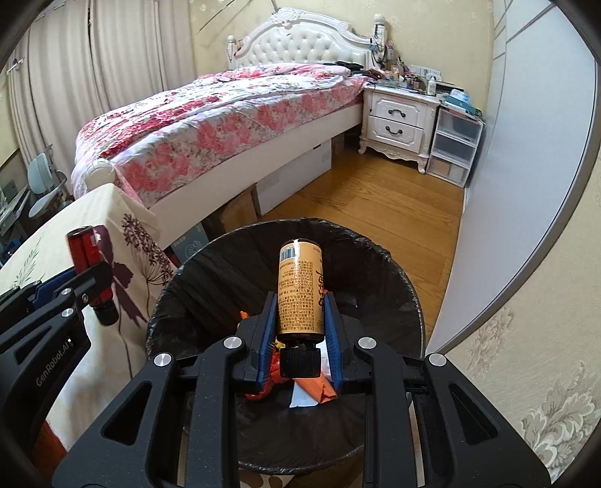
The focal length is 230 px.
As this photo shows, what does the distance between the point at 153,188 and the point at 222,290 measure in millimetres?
530

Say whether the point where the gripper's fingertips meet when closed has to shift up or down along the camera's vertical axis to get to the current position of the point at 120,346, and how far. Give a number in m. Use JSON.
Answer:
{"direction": "down", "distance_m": 0.057}

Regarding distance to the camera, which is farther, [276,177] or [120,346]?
[276,177]

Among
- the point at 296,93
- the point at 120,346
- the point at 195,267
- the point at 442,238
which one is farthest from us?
the point at 442,238

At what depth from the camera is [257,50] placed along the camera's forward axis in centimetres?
183.8

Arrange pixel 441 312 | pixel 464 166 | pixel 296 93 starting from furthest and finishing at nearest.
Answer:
pixel 464 166 > pixel 296 93 > pixel 441 312

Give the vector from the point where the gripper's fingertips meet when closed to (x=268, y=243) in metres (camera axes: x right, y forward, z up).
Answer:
(-0.044, 0.170, 0.035)

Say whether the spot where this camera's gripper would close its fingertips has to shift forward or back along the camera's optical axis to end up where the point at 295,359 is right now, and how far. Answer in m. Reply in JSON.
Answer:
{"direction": "back", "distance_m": 0.033}

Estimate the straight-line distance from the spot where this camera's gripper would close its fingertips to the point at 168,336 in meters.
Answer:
0.166

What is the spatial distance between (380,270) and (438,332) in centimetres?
57.0

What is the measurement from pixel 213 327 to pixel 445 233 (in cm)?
117.5

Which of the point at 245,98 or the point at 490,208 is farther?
the point at 245,98

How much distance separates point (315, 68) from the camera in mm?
1220

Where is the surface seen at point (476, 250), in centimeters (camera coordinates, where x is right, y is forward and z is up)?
(56.6, 59.5, -2.7)

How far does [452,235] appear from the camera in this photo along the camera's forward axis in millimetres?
1026

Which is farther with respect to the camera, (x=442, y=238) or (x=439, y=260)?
(x=442, y=238)

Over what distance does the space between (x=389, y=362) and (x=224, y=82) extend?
6.779 feet

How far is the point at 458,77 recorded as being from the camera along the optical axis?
1120 mm

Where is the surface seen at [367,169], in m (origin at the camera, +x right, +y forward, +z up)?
(0.458, 1.500, 0.504)

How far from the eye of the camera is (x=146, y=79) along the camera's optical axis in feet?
5.870

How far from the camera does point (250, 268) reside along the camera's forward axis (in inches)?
11.65

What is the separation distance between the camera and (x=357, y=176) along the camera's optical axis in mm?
1440

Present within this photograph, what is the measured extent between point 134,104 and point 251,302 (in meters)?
2.191

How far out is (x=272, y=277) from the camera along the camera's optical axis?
1.032 ft

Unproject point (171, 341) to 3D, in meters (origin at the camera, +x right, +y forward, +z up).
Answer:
(-0.134, 0.198, -0.103)

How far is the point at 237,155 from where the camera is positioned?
2.686 ft

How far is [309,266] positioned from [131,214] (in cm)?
36.8
